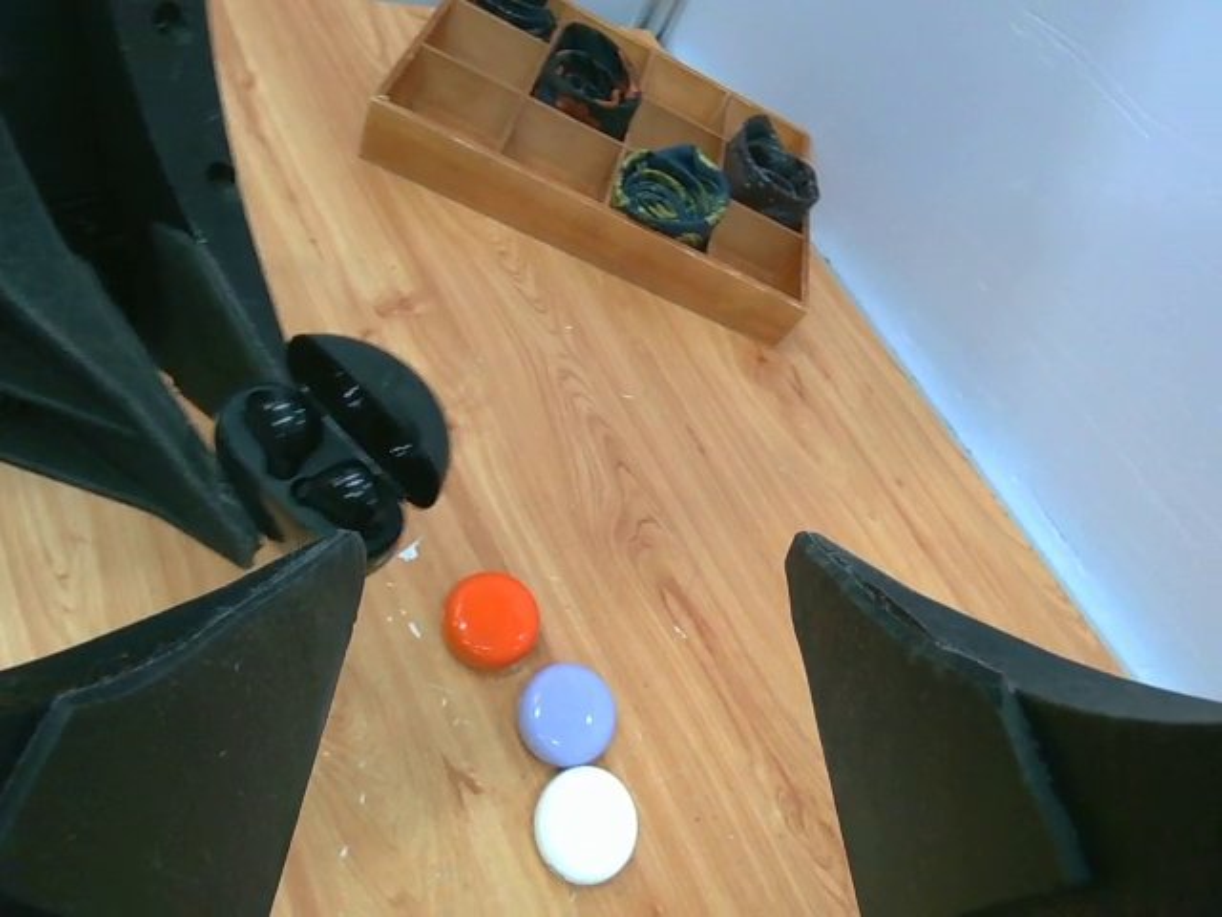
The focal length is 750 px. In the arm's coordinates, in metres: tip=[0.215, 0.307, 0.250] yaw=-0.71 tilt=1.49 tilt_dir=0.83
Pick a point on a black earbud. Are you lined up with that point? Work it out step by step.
Black earbud: pixel (281, 421)
Spot straight below the gripper: (368, 782)
Offset right in the image: about -0.061 m
Offset up in the image: about 0.024 m
Image right, in the arm's axes = (cos(yaw), sin(yaw)) = (cos(-0.71), sin(-0.71)) = (0.758, -0.652)
Image up, in the arm's axes = (-sin(yaw), cos(yaw)) = (0.652, 0.758)
Move = offset right * image right + offset up * image up = -0.061 * (0.758, -0.652) + 0.024 * (0.652, 0.758) = (-0.031, 0.058) m
New position = tip + move = (0.215, 0.307) + (-0.031, 0.058) = (0.184, 0.365) m
Length of the move = sqrt((-0.031)^2 + 0.058^2) = 0.066 m
Lined up (within 0.02 m)? 0.066 >= 0.02, so no
